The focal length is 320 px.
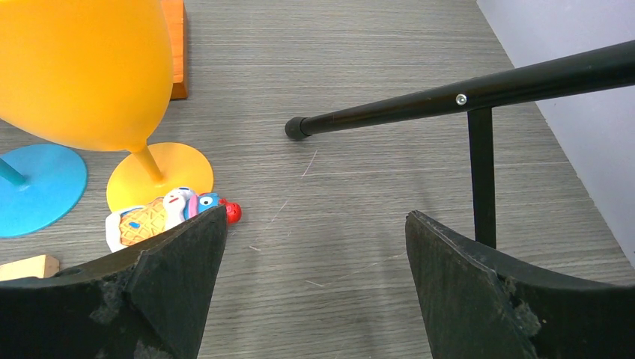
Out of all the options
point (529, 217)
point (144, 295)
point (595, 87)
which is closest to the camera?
point (144, 295)

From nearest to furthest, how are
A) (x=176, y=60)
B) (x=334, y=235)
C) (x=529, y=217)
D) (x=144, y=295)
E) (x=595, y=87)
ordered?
1. (x=144, y=295)
2. (x=595, y=87)
3. (x=334, y=235)
4. (x=529, y=217)
5. (x=176, y=60)

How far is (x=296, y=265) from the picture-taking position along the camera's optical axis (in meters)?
0.218

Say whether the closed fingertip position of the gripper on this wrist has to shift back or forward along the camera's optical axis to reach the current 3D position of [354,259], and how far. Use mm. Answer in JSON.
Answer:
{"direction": "forward", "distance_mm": 75}

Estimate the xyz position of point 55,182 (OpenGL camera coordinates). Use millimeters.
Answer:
(-189, -1, -229)

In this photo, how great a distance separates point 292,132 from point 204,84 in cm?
10.4

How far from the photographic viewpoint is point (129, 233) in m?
0.192

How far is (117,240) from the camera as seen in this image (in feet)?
0.632

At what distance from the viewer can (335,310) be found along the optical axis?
20.6 cm

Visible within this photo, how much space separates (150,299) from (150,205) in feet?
0.422

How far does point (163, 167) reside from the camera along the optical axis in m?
0.243

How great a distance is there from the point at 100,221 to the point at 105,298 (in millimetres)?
184

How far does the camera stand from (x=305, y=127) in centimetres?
24.4

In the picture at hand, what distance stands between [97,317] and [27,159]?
24.5 cm

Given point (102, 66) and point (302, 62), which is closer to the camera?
point (102, 66)

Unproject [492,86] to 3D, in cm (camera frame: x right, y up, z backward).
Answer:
(6.8, 3.7, -12.6)

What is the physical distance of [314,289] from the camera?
0.692 feet

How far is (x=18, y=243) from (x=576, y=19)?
50.8 centimetres

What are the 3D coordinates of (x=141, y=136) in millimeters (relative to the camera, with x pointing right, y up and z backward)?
(-86, 21, -156)

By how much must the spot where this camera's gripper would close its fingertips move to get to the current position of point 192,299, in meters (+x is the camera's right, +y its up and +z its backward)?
(-0.041, -0.025, 0.037)

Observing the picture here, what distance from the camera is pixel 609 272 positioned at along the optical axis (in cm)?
23.8

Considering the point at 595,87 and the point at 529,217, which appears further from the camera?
the point at 529,217

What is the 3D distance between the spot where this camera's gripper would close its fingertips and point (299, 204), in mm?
93

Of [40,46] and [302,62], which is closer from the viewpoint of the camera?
[40,46]

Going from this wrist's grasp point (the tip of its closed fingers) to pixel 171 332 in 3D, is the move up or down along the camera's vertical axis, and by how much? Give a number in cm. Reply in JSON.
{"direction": "down", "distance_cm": 2.9}

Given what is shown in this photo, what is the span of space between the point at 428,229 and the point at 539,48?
359 millimetres

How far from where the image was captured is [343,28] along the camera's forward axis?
1.175 ft
